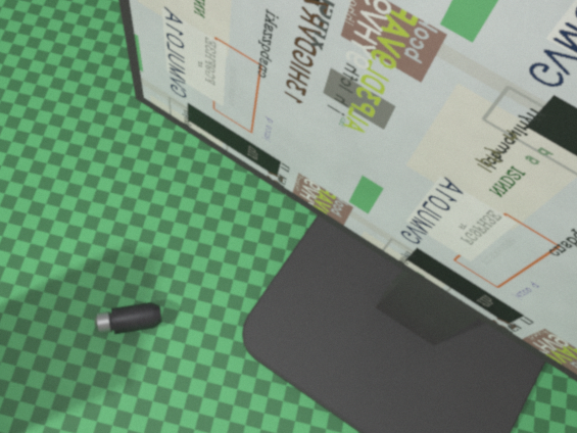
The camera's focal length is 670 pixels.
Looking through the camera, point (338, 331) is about 54.8 cm away.
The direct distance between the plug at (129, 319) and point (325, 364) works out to 15.9 cm.
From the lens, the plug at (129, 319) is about 52.0 cm away.
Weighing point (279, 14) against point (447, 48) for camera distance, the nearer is point (447, 48).
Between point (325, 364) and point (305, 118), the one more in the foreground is point (305, 118).
